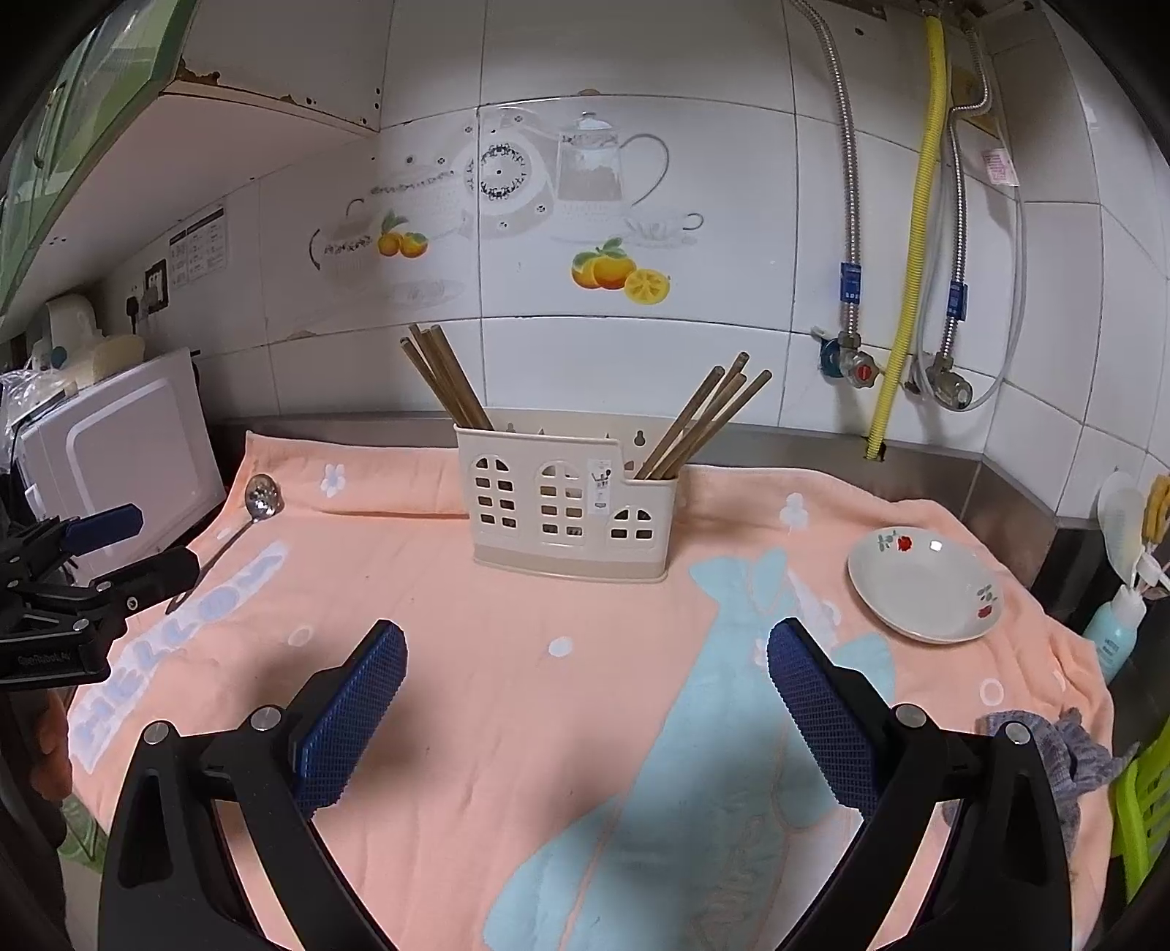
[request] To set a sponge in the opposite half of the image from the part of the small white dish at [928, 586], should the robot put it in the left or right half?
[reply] left
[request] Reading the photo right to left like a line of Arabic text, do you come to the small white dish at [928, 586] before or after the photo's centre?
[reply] before
